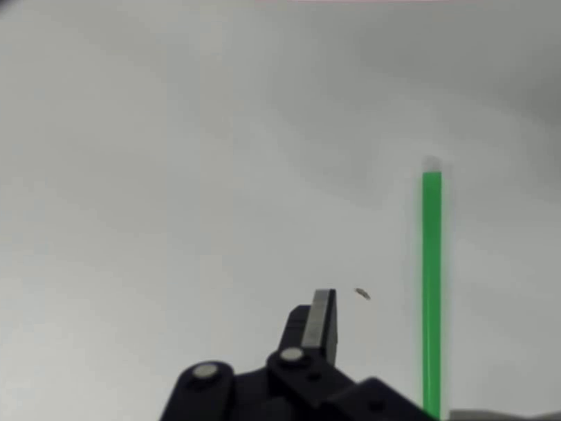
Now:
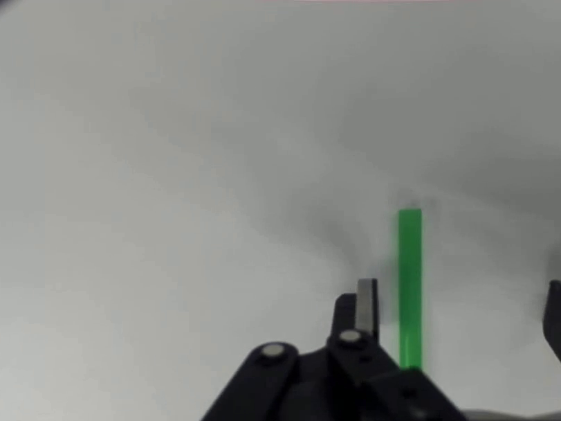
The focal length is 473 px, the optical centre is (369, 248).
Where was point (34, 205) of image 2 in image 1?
[133, 172]
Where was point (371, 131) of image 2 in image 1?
[404, 109]
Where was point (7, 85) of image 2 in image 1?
[113, 75]
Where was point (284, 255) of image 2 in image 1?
[333, 211]
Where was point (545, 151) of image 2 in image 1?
[547, 125]
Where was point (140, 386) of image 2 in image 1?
[216, 318]
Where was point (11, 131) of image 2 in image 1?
[115, 112]
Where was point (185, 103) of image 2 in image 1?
[253, 88]
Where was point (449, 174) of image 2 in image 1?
[467, 144]
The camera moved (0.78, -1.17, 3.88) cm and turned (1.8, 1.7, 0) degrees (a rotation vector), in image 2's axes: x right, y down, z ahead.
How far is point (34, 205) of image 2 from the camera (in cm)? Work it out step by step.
In image 1: (133, 172)
Lens distortion: small
Without the rotation = (133, 172) rotated by (-1.8, -1.7, 0) degrees = (116, 186)
Shift in x = 116 - 34 = 82 px
Pixels from centre = 116 - 369 = -253 px
Depth = (focal length × move right - pixels from centre × move ahead) / shift = (473 × 0.78 - (-253) × 3.88) / 82 = (368.94 - (-981.64)) / 82 = 1350.58 / 82 = 16.5 cm
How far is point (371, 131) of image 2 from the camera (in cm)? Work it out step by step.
In image 1: (404, 109)
Lens distortion: small
Without the rotation = (404, 109) rotated by (-1.8, -1.7, 0) degrees = (390, 125)
Shift in x = 390 - 371 = 19 px
Pixels from centre = 390 - 369 = 21 px
Depth = (focal length × move right - pixels from centre × move ahead) / shift = (473 × 0.78 - 21 × 3.88) / 19 = (368.94 - 81.48) / 19 = 287.46 / 19 = 15.1 cm
